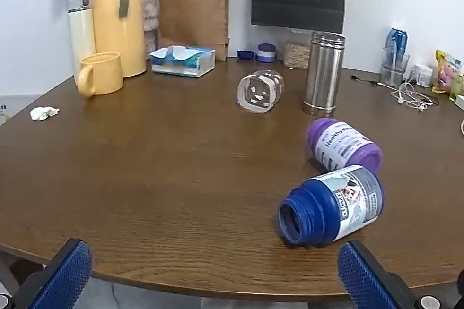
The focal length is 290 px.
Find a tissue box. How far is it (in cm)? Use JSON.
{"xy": [174, 59], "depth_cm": 64.9}
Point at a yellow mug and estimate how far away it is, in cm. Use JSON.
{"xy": [101, 76], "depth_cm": 57.1}
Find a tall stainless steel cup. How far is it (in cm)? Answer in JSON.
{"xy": [327, 46], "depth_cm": 44.0}
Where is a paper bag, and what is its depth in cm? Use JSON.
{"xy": [193, 2], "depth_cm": 76.2}
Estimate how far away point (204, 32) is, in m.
0.798
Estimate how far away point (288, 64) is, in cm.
78.7
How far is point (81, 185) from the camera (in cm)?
32.8
